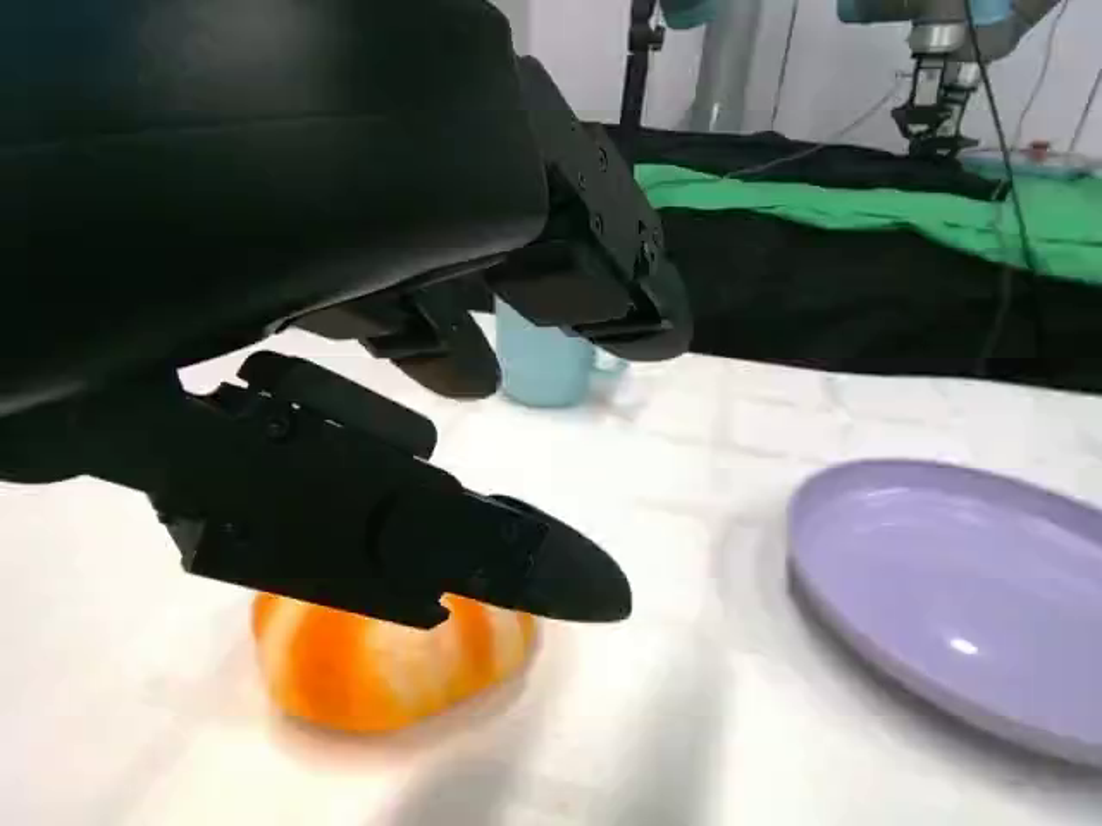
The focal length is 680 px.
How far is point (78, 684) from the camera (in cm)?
24.8
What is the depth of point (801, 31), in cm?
184.9
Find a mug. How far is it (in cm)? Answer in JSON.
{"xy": [548, 365], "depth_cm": 46.3}
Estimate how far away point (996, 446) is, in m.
0.487
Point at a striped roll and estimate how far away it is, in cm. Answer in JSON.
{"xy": [338, 670], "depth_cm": 22.9}
